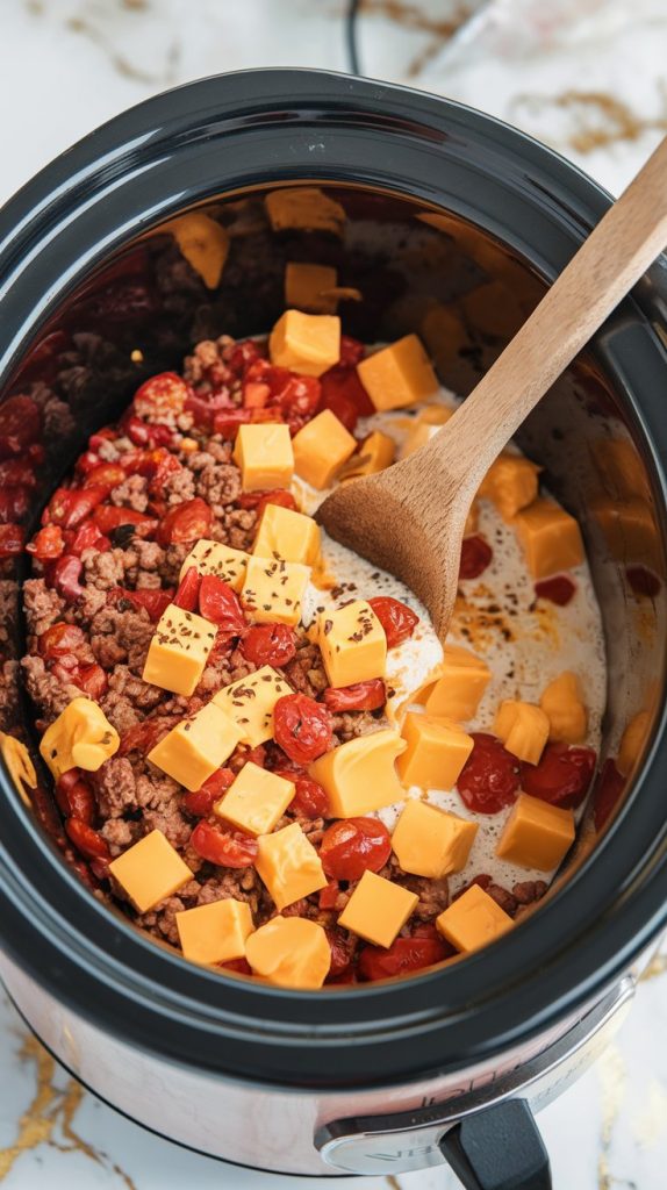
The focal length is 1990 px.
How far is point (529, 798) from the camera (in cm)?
76.3
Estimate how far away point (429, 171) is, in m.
0.750
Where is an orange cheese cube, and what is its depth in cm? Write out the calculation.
Position in the image: (360, 774)
Edges: (327, 796), (404, 743)
Size in the image = √((404 − 327)² + (796 − 743)²) = 93 px
True size ≈ 3.5 cm
Depth = focal length × true size ÷ size in the image = 1990 × 3.5 ÷ 93 = 74.9 cm
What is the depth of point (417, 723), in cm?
76.1
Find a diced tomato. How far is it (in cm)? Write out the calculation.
Position in the image: (489, 776)
Edges: (488, 812), (492, 736)
Size in the image = √((492 − 488)² + (812 − 736)²) = 76 px
True size ≈ 3.0 cm
Depth = focal length × true size ÷ size in the image = 1990 × 3.0 ÷ 76 = 78.6 cm
